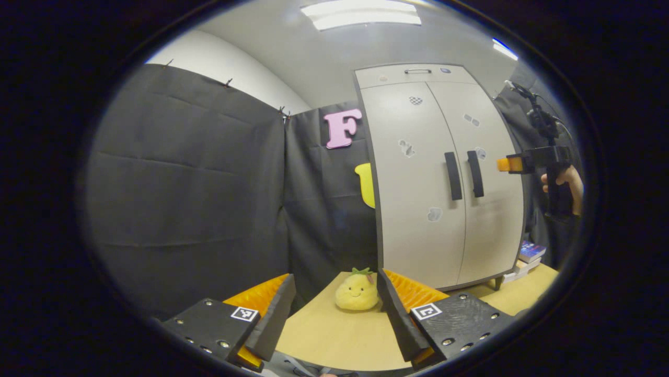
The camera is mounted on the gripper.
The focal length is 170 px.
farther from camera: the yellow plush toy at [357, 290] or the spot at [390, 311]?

the yellow plush toy at [357, 290]

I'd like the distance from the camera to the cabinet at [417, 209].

around 443 millimeters

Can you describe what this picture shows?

A fisheye view past two gripper jaws shows a smiling yellow plush toy on a table, next to a pale two-door cabinet with black handles and in front of black curtains with colourful letters.

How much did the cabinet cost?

I can't tell the cabinet's price from the photo.

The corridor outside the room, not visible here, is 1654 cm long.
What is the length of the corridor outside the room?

1654 cm

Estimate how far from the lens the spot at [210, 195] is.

around 663 millimeters

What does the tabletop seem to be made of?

It seems to be made of light-coloured wood.

